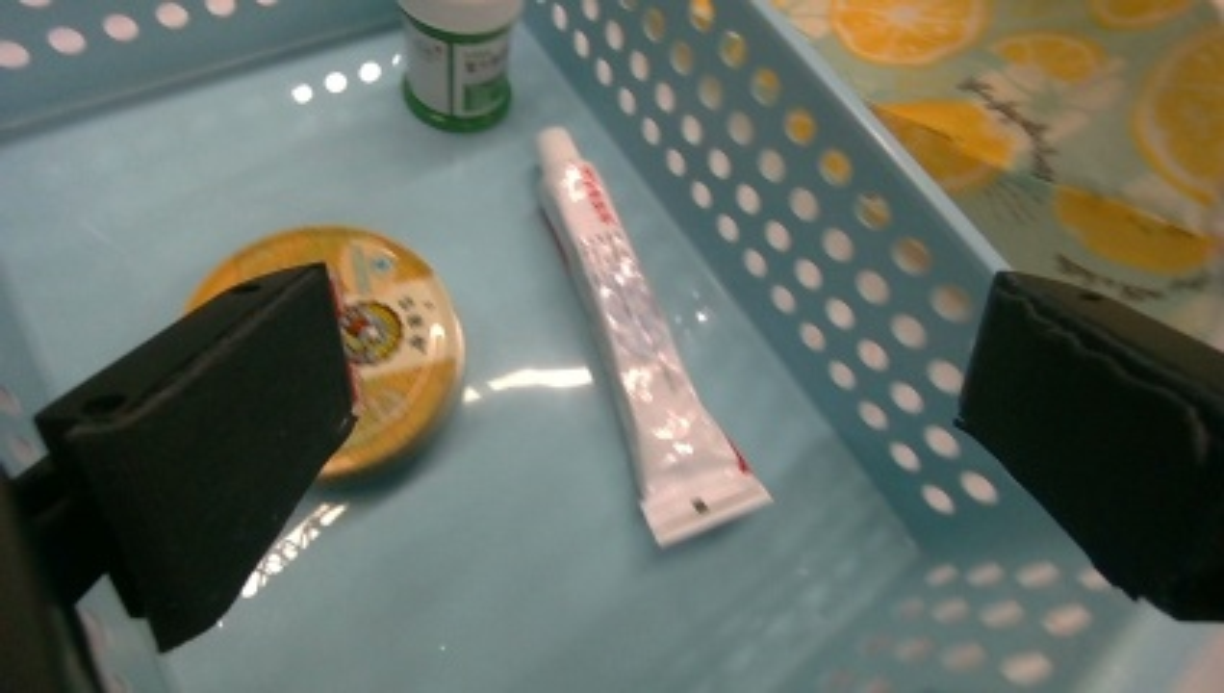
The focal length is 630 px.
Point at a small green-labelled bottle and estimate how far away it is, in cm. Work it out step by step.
Position in the image: (460, 56)
Edge pixels: (405, 66), (506, 66)
Size in the image = 506 − 405 = 101 px
Physical size ≈ 3.3 cm
Distance from the camera = focal length × physical size ÷ size in the image = 630 × 3.3 ÷ 101 = 20.6 cm
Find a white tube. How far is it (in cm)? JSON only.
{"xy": [636, 359], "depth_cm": 18.5}
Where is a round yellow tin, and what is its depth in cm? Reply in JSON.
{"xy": [396, 347], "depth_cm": 16.6}
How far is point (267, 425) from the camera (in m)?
0.069
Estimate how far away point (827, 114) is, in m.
0.157
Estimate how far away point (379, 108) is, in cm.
22.4
